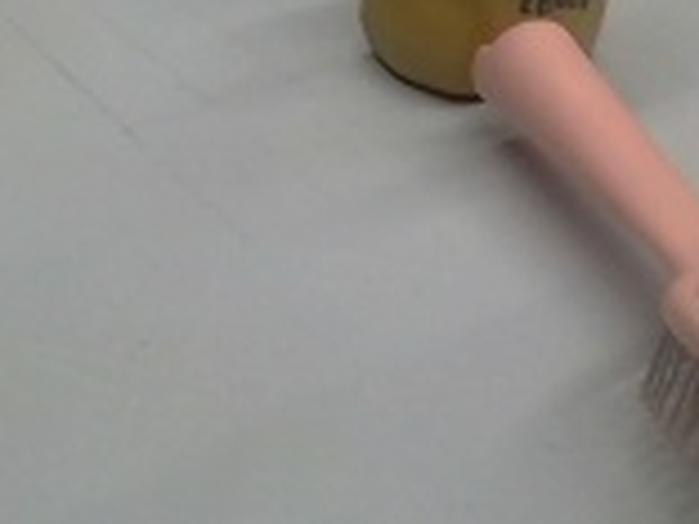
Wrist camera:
distance camera the spot at [154, 203]
Round it.
=> I'd say 11 in.
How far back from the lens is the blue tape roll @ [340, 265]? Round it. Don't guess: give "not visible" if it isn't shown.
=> not visible
Point to a white tabletop. Don't guess: give "not visible" if it isn't shown.
=> [176, 324]
